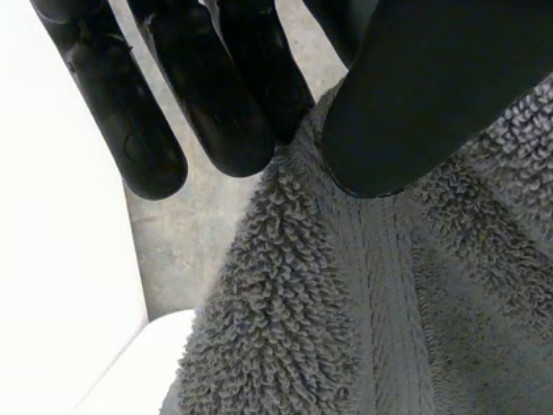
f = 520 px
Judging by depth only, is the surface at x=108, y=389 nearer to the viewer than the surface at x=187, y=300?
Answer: yes
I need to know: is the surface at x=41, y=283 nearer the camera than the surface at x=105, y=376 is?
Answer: yes
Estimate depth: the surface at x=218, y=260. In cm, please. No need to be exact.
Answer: Approximately 74cm.
